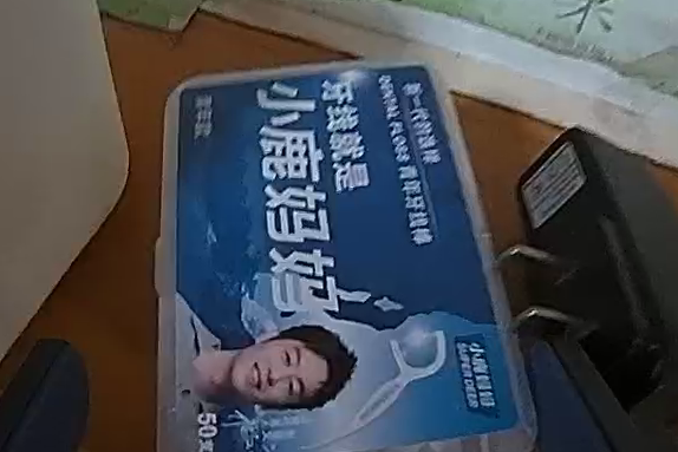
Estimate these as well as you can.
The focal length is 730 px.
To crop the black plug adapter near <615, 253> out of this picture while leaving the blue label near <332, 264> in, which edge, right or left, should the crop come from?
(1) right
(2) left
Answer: 1
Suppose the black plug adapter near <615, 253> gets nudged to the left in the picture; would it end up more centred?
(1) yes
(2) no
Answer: 1
